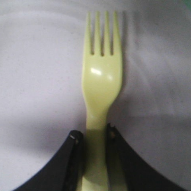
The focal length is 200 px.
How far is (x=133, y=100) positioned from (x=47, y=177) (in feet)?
0.221

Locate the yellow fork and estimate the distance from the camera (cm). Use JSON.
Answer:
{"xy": [102, 79], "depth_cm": 11.0}

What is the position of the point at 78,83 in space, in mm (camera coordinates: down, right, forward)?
(-8, -11, 122)

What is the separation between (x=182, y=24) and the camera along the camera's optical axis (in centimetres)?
11.4

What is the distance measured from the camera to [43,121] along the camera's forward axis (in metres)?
0.127

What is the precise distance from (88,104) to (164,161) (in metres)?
0.060

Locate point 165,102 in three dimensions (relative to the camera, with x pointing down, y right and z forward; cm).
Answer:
(0.4, 4.2, 11.9)

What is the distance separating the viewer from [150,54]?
0.114 m

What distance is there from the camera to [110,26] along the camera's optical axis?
0.112m

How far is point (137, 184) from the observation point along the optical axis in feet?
0.210

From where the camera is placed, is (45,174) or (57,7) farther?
(57,7)

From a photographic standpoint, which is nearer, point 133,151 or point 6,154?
point 133,151

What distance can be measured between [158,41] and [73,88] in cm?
5.8

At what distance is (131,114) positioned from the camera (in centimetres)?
11.9

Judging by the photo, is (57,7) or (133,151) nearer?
(133,151)

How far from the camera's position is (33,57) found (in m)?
0.121

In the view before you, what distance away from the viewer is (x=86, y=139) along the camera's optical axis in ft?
0.363
